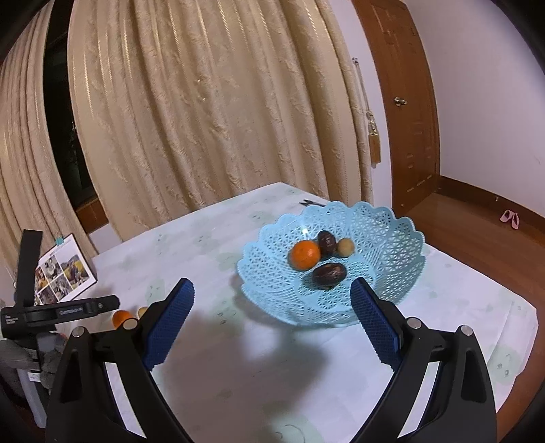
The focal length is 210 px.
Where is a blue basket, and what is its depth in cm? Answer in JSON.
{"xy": [387, 257], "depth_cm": 23.3}
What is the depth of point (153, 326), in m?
0.067
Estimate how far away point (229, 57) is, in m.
0.627
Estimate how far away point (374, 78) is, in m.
0.973
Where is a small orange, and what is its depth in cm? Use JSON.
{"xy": [305, 253], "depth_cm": 26.0}
